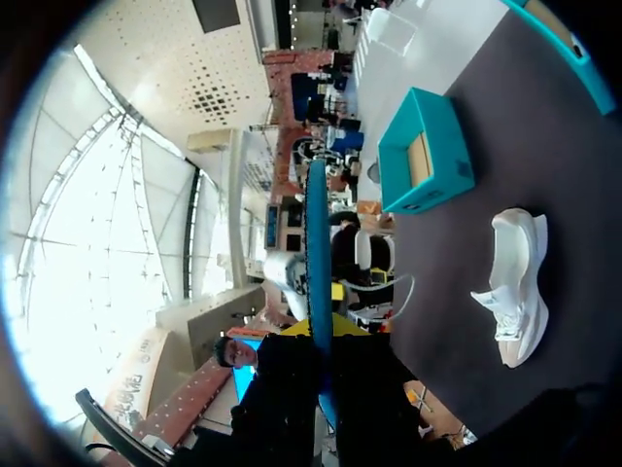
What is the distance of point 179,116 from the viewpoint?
5.093 meters

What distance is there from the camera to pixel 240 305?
6.618m

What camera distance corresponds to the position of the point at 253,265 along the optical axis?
750.5 centimetres

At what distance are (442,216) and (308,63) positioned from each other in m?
6.633

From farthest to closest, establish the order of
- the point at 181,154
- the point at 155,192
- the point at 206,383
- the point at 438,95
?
the point at 181,154, the point at 155,192, the point at 206,383, the point at 438,95

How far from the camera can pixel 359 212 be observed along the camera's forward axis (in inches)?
112.97

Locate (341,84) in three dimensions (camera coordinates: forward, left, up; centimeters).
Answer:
(510.8, -50.5, 489.0)

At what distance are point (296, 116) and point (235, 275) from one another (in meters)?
6.138

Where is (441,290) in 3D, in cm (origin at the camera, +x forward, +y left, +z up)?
(55.6, -36.5, -16.1)

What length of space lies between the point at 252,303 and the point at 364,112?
23.190ft

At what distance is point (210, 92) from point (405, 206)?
297.99 inches

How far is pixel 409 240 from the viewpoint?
80.9 centimetres

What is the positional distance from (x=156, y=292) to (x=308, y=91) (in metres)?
7.769

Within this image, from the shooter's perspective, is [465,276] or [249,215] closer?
[465,276]

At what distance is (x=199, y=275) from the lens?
6.437 metres

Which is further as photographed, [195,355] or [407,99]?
[195,355]

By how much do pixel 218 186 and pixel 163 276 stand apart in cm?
391.2

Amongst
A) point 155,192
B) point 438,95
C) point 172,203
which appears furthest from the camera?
point 172,203

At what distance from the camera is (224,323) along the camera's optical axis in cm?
587.8

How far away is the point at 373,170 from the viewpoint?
1.695 metres

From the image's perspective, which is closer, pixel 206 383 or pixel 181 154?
pixel 206 383

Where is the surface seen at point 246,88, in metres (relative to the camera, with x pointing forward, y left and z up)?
(4.904, 2.551, 4.859)

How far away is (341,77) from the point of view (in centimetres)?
479.8
